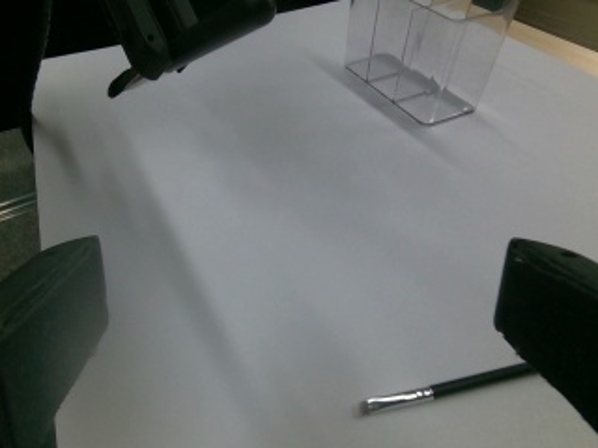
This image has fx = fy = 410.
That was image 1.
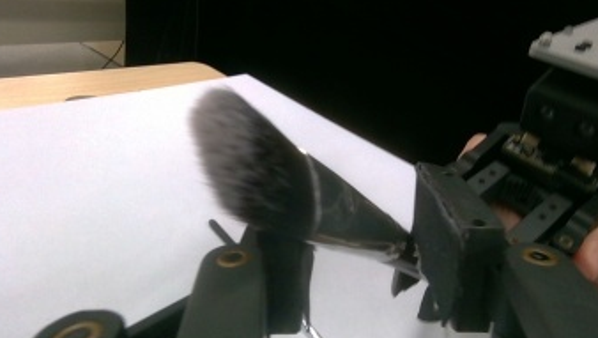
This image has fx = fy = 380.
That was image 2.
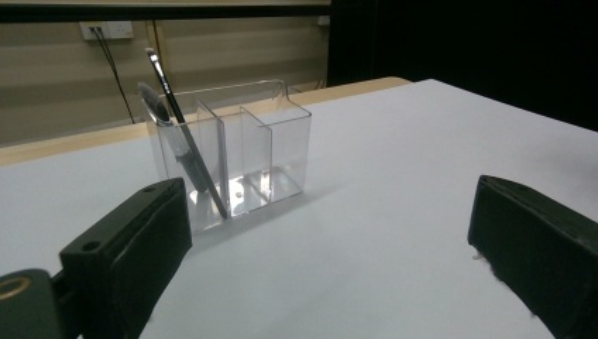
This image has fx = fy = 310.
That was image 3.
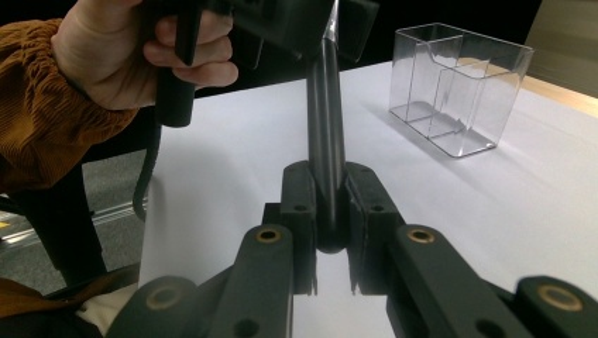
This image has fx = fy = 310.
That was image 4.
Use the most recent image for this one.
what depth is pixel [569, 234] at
roughly 22.5 centimetres

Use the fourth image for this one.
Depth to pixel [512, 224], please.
roughly 23.7 centimetres

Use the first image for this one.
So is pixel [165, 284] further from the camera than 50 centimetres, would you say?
nope

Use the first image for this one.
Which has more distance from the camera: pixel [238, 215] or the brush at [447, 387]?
pixel [238, 215]

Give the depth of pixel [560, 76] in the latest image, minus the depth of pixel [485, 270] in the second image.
123.6 centimetres

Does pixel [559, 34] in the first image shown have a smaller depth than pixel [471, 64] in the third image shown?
nope

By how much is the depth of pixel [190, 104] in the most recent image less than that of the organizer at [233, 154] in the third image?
3.5 centimetres

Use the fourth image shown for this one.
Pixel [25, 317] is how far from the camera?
roughly 27.9 centimetres

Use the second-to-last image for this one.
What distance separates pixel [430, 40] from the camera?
roughly 121.8 centimetres

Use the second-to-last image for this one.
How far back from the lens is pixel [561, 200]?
roughly 33.3 centimetres

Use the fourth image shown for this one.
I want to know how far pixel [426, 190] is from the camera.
roughly 27.6 centimetres

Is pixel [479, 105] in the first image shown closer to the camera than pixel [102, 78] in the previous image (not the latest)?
yep

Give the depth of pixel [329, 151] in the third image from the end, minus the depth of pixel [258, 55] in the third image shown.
-116.5 centimetres

